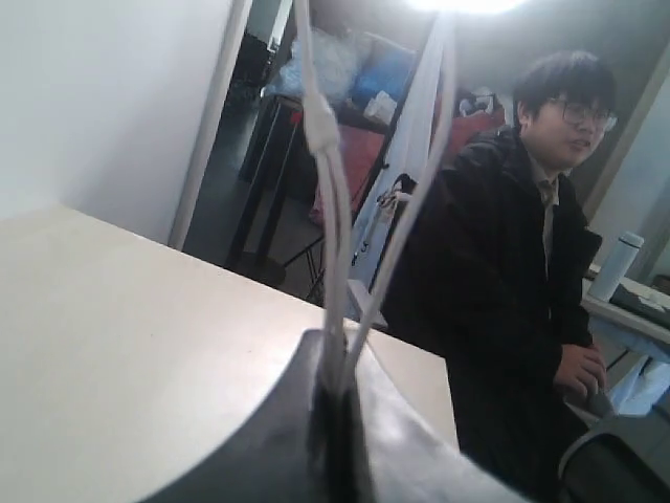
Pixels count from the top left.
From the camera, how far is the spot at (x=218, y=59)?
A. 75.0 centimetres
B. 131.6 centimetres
B.
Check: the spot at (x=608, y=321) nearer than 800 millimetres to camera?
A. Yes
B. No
B.
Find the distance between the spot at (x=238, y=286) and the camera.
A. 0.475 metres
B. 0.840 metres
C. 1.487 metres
B.
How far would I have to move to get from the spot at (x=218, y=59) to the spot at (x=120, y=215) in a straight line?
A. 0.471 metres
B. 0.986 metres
A.
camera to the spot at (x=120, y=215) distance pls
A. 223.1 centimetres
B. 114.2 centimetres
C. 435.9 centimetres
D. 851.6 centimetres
B.
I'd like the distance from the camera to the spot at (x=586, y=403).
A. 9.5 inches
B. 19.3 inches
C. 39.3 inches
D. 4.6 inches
C.
